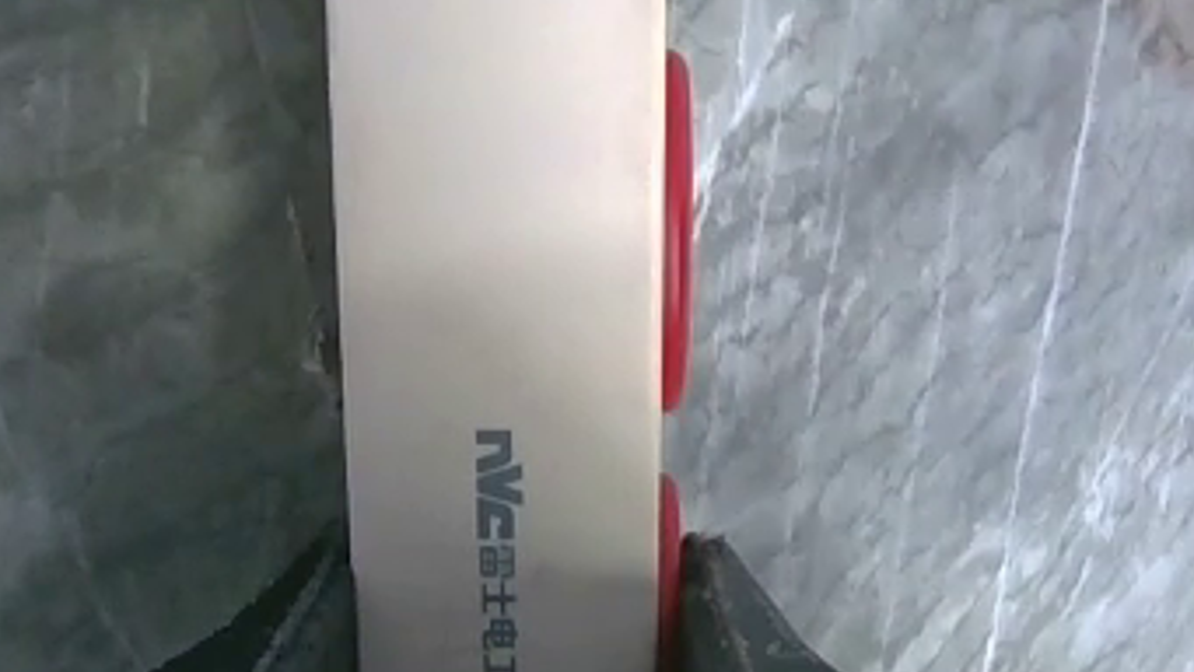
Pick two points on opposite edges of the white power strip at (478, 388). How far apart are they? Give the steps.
Physical size ≈ 2.7 cm
Opposite edges: (344, 388), (656, 388)
Size in the image = 656 - 344 = 312 px
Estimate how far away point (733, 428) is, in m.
0.212
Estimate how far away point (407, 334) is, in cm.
12.0
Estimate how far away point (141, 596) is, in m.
0.148
